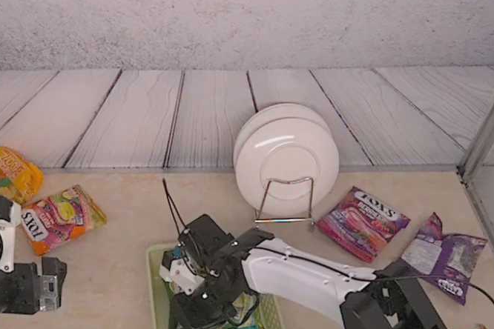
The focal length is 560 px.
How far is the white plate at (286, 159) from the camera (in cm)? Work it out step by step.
Edges: (234, 159), (339, 159)
Physical size: about 19.9 cm
Size in the image = 339 - 234 = 105 px
Depth = focal length * physical size / size in the image = 560 * 19.9 / 105 = 106.1 cm
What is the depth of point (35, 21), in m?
1.005
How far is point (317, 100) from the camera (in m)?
1.128
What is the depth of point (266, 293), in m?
0.713
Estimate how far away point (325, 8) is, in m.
0.981
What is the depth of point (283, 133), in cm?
105.2
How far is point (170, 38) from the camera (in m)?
1.026
